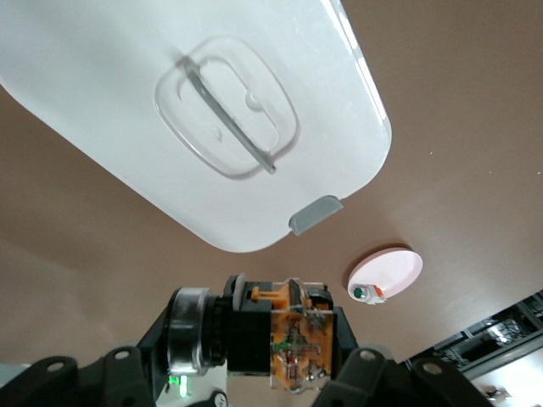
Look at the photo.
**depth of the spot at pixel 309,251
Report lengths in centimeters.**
66.1 centimeters.

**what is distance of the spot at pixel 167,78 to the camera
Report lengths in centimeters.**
25.1 centimeters.

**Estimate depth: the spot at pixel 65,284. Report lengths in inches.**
22.5 inches.

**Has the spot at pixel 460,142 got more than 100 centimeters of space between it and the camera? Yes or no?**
No.

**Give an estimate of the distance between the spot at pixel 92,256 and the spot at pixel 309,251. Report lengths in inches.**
15.4 inches.

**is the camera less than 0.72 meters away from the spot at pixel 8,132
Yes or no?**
Yes.

